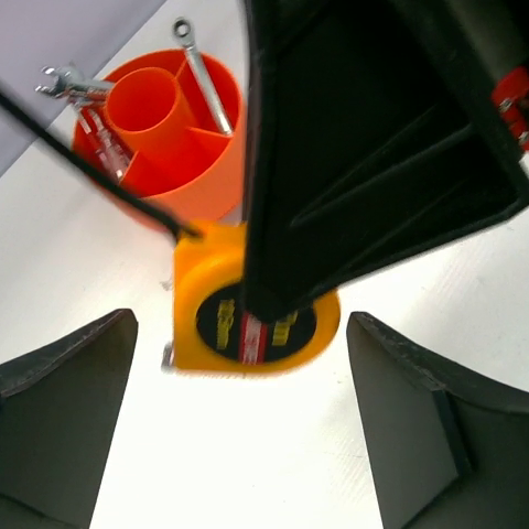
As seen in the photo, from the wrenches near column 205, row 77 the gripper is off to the right.
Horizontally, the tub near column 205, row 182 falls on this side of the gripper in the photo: left
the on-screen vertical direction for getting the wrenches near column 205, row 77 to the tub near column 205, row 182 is down
